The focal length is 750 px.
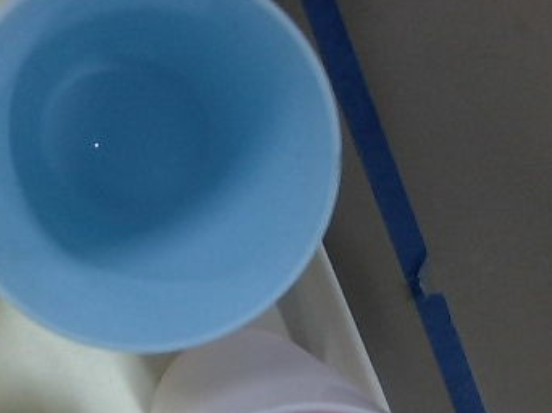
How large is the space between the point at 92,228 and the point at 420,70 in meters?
0.113

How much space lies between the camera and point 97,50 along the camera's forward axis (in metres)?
0.198

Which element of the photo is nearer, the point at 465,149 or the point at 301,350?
the point at 301,350

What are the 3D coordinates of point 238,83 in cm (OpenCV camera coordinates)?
(-0.9, -3.0, 18.2)

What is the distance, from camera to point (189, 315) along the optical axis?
0.153 metres

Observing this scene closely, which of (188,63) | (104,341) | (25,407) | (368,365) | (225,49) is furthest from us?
(368,365)

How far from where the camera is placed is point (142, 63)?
208 mm

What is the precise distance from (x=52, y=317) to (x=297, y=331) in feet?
0.372

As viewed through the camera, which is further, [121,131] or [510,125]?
[510,125]

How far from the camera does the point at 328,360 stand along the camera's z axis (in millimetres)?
244

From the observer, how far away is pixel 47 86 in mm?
201

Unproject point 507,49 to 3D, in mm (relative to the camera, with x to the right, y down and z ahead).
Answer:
(72, -49, 246)

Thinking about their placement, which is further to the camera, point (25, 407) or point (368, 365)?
point (368, 365)

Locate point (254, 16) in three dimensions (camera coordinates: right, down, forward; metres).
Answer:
(-0.004, -0.036, 0.146)

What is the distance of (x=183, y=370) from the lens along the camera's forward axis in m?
0.216

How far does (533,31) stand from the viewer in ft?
0.812

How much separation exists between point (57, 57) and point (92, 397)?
10.5cm

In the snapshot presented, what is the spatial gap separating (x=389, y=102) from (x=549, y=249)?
7.5 cm

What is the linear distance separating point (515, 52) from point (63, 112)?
141 mm

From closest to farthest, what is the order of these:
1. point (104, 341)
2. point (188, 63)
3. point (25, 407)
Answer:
point (104, 341), point (188, 63), point (25, 407)

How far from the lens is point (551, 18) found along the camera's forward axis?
0.248m

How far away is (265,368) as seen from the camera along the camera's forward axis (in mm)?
197
